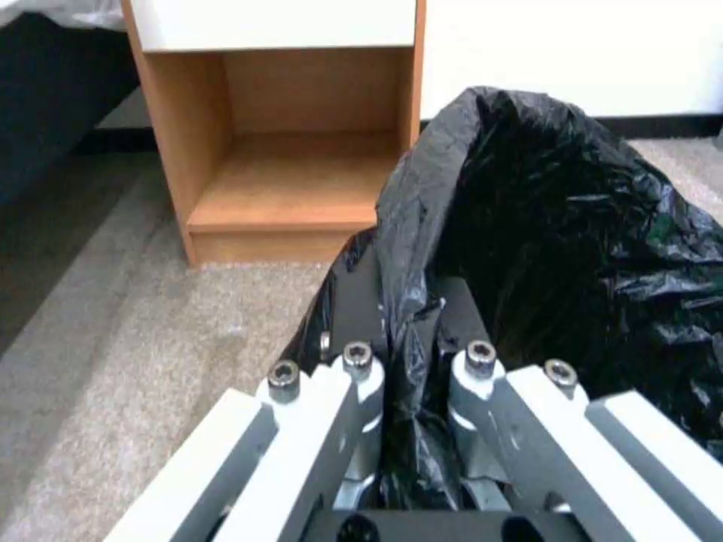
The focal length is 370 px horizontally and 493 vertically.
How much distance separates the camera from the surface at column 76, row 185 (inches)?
I'd say 33.3 inches.
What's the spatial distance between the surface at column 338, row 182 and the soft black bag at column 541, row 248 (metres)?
roughly 0.530 metres
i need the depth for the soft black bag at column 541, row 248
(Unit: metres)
Its depth is about 0.203 metres.
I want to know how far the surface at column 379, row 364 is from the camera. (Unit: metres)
About 0.095 metres.
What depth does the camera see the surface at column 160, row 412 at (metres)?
The depth is 0.472 metres.
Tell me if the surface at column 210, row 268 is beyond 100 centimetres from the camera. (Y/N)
N
